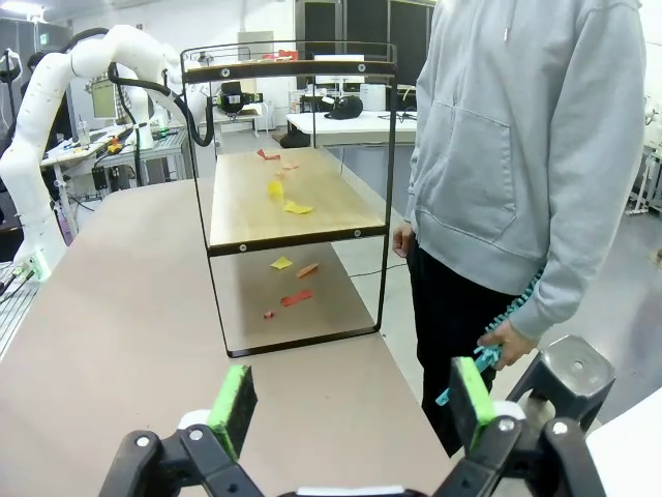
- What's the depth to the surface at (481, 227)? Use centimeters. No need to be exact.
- roughly 58 centimeters
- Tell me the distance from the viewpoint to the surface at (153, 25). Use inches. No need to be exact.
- roughly 143 inches
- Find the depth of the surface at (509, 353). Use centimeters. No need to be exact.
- roughly 61 centimeters
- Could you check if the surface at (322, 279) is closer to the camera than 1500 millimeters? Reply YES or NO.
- YES
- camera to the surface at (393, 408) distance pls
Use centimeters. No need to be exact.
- roughly 39 centimeters
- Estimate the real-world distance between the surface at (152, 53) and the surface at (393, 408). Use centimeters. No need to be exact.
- roughly 105 centimeters
